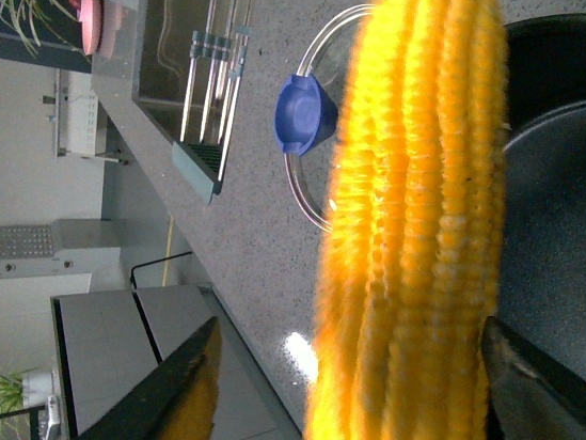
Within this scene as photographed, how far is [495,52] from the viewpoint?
115mm

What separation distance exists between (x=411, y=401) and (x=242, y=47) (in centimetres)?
46.2

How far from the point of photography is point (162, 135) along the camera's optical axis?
769 millimetres

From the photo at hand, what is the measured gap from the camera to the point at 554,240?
0.194 metres

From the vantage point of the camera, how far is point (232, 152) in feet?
1.676

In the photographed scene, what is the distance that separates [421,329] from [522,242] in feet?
0.454

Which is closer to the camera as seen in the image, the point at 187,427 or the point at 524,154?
the point at 187,427

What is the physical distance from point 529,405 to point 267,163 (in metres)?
0.375

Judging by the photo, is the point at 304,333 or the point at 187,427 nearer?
the point at 187,427

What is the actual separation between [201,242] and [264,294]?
0.194m

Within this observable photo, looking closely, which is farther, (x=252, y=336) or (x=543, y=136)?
(x=252, y=336)

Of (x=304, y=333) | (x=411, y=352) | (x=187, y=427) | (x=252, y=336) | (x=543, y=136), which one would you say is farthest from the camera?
(x=252, y=336)

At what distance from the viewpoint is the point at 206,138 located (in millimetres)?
682

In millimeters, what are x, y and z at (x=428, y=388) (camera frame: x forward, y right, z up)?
(96, 31, -39)

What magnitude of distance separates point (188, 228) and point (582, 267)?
21.51 inches

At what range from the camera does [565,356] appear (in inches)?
7.46

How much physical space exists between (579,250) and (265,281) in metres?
0.304

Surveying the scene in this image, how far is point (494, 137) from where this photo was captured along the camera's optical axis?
11.0cm

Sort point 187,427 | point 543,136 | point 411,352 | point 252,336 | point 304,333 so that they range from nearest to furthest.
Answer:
1. point 187,427
2. point 411,352
3. point 543,136
4. point 304,333
5. point 252,336

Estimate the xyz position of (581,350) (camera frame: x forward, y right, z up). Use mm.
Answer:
(184, 130, -59)

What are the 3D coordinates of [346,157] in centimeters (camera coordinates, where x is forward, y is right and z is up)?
(11.9, 1.5, 1.7)

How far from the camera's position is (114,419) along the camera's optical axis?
2.63 inches

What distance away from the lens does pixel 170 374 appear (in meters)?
0.078
